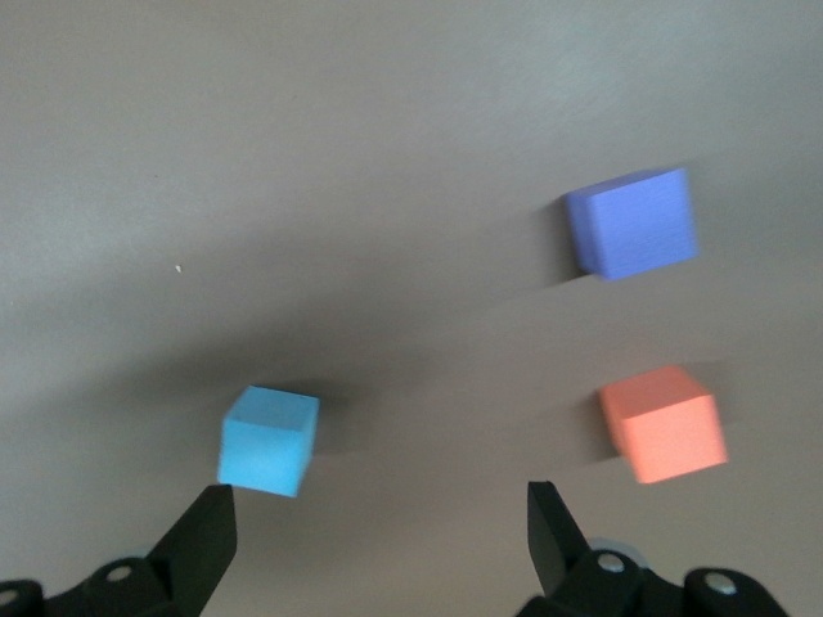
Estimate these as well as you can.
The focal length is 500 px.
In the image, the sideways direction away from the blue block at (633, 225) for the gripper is left.
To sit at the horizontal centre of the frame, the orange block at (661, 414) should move left.
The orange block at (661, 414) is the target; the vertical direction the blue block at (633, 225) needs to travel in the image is down.
